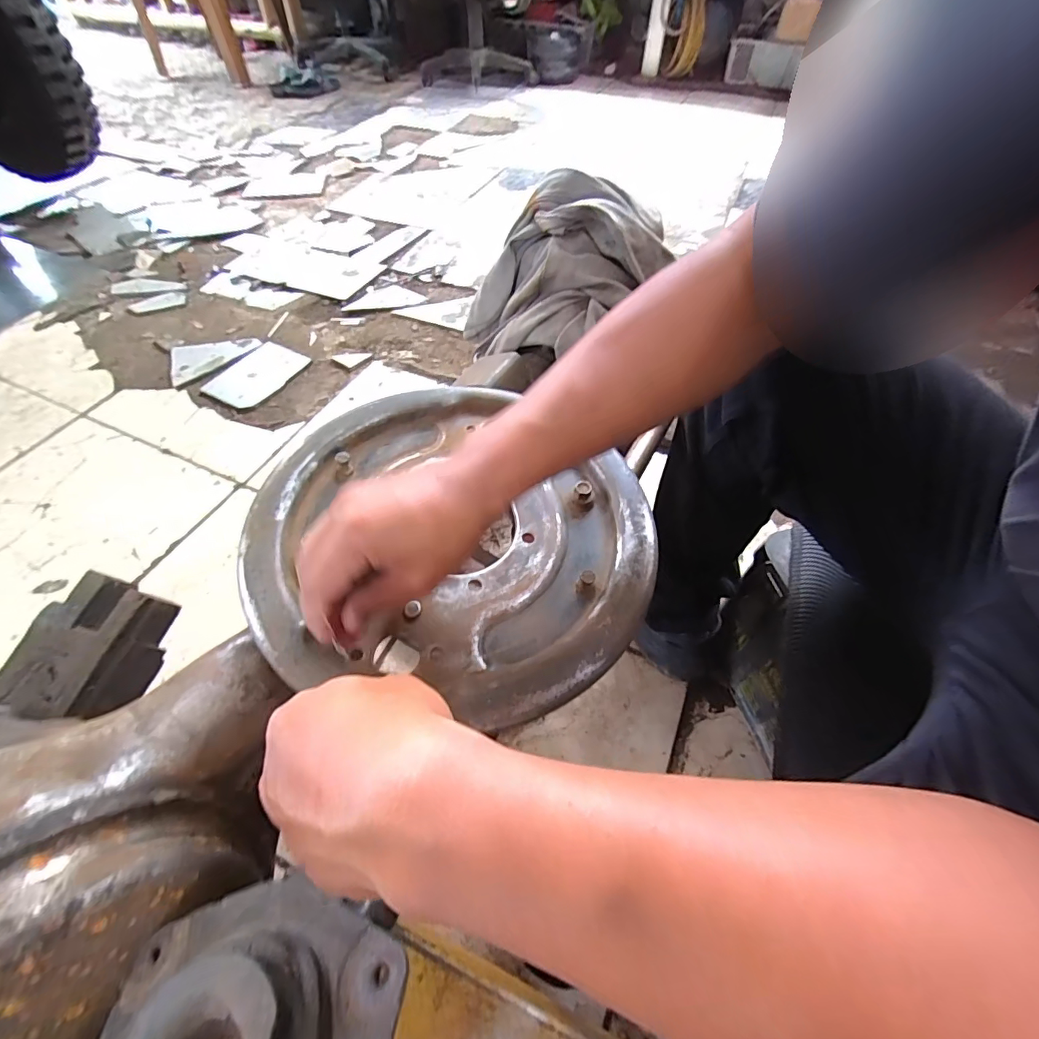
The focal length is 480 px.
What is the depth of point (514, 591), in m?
0.359
